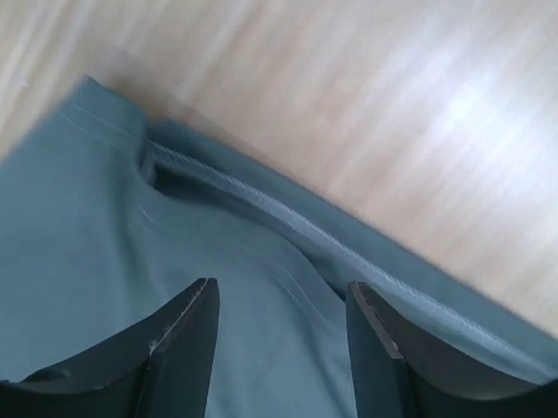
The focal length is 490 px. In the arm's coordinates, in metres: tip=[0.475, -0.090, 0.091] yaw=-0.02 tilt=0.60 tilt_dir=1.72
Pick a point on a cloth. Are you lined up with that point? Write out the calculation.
Cloth: at (110, 210)
Going straight down, the gripper lands at: (301, 230)
Error right in the picture ≈ -0.092 m
Error up in the picture ≈ 0.004 m
Picture right, in the arm's axes = (cos(yaw), sin(yaw)) = (cos(-0.02), sin(-0.02)) = (1.000, -0.020)
Picture up, in the arm's axes = (-sin(yaw), cos(yaw)) = (0.020, 1.000)
Move = error right × picture right + error up × picture up = -0.092 × (1.000, -0.020) + 0.004 × (0.020, 1.000) = (-0.092, 0.006) m
New position = tip + move = (0.475, -0.090) + (-0.092, 0.006) = (0.383, -0.084) m
Length of the move = √((-0.092)² + 0.006²) = 0.092 m
Lined up (within 0.02 m)? 0.092 ≥ 0.02, so no
